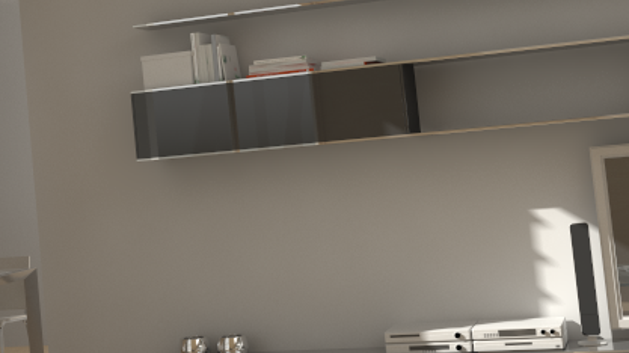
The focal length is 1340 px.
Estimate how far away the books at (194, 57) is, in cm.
596.2
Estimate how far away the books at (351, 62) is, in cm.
570.1
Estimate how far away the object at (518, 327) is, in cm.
542.2
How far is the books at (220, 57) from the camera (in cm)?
592.3
